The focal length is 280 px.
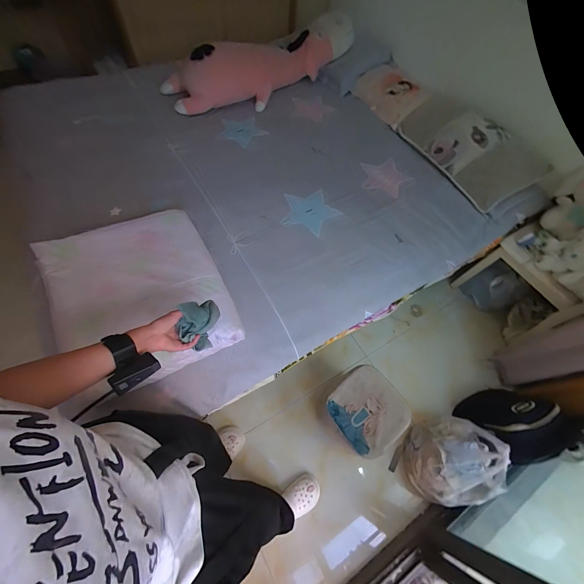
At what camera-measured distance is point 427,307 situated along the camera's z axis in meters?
1.472

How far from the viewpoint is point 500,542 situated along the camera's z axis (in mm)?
1405

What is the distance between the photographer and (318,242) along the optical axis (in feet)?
3.437

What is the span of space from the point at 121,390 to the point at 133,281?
0.462 meters

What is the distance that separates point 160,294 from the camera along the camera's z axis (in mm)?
767

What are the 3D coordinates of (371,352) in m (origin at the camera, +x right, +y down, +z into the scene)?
(0.387, 0.295, 1.355)

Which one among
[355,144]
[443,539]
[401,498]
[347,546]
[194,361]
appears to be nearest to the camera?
[194,361]

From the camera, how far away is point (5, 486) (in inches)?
6.45

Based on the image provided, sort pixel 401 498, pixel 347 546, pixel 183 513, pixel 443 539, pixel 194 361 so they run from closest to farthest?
pixel 183 513 → pixel 194 361 → pixel 443 539 → pixel 401 498 → pixel 347 546

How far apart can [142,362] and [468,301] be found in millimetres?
1550

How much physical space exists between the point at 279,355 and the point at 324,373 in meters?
0.464

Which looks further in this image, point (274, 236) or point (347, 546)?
point (347, 546)

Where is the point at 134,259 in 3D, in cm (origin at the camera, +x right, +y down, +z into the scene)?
(-47.6, -9.8, 83.9)

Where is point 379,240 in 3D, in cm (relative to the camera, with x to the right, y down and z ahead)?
(35.0, -20.6, 110.4)

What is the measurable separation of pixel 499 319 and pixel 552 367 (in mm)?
391

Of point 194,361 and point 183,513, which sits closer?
point 183,513

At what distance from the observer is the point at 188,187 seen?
43.68 inches

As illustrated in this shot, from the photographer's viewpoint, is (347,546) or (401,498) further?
(347,546)

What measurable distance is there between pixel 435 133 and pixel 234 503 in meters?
1.480

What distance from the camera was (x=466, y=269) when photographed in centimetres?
135.3

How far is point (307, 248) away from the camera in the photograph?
3.392 ft

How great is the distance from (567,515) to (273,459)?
1.409 m

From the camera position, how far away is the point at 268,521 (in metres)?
0.615
